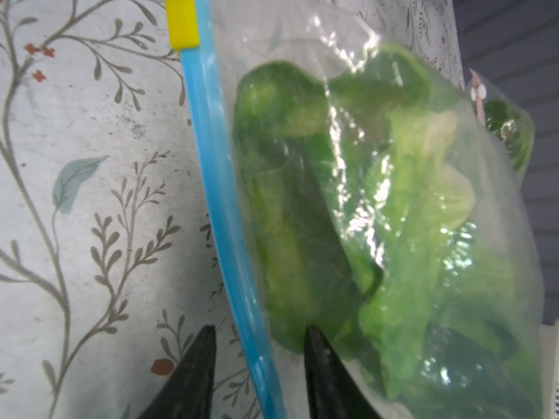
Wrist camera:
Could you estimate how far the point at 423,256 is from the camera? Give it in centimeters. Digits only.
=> 9.3
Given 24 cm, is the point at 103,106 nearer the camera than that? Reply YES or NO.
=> YES
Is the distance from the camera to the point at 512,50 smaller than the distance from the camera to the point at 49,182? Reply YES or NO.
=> NO
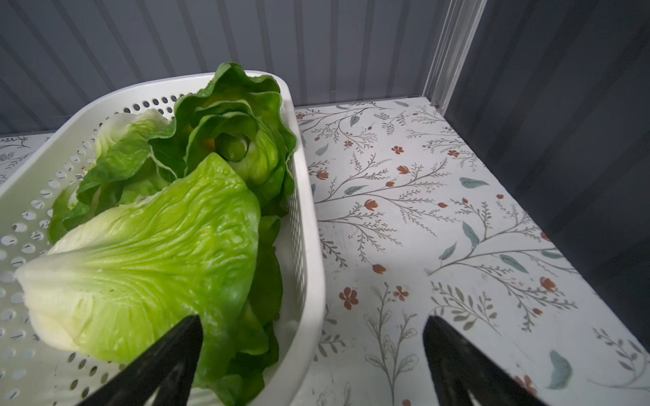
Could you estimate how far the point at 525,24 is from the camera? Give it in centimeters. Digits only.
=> 28.2
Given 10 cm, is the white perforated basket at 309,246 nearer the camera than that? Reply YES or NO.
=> NO
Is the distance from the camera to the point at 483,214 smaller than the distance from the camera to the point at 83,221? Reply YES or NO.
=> NO
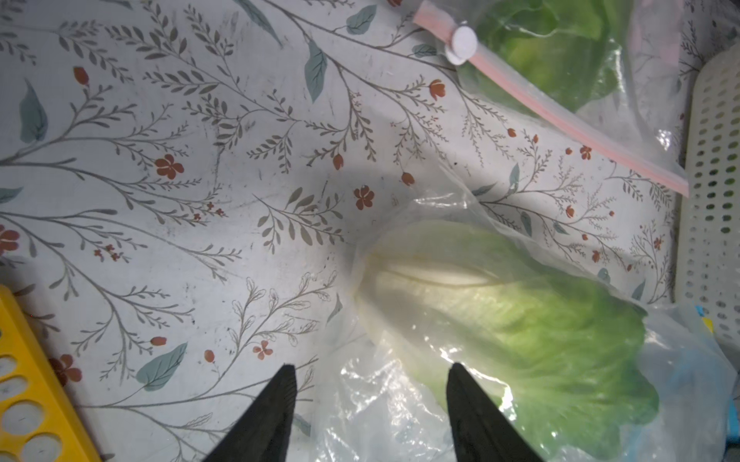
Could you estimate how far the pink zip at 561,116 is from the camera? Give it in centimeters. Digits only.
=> 17.3
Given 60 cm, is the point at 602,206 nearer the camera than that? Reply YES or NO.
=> YES
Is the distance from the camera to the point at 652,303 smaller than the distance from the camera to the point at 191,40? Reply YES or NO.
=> NO
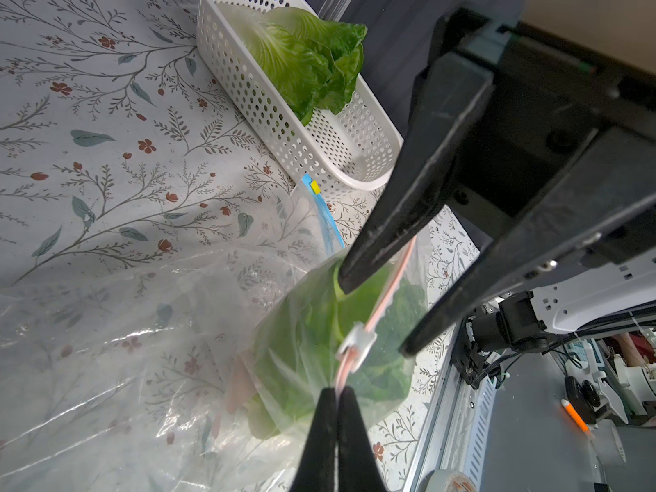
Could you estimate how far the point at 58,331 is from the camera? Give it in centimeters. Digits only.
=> 20.5
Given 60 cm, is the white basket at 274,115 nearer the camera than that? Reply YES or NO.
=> YES
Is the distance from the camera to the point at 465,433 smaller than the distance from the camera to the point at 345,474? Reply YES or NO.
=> NO
